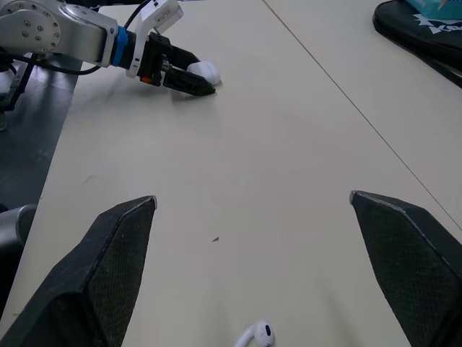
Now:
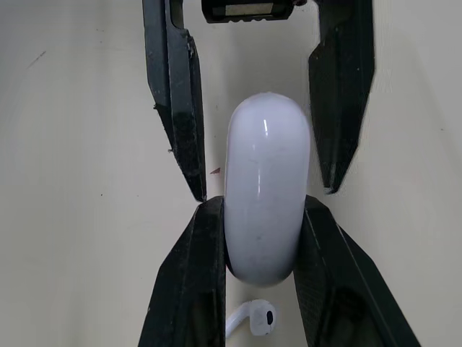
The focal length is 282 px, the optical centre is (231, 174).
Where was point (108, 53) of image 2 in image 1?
[135, 177]
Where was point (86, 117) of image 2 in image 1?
hidden
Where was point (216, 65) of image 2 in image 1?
[208, 177]
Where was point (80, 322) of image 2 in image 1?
out of view
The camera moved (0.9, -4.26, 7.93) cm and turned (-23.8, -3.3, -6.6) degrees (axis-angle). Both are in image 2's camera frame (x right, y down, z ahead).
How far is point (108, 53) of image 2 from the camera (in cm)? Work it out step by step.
In image 1: (135, 177)
Lens distortion: small
Without the rotation = (135, 177) rotated by (23.8, 3.3, 6.6) degrees = (152, 43)
Disparity in x = 152 − 108 = 44 px
Pixels from centre = 152 − 231 = -79 px
Depth = (focal length × move right − pixels from centre × move ahead) / disparity = (282 × 0.9 − (-79) × 7.93) / 44 = (253.8 − (-626.47)) / 44 = 880.27 / 44 = 20.0 cm
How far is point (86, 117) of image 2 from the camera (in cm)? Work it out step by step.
In image 1: hidden, so can't triangulate
Depth ≈ 17.9 cm
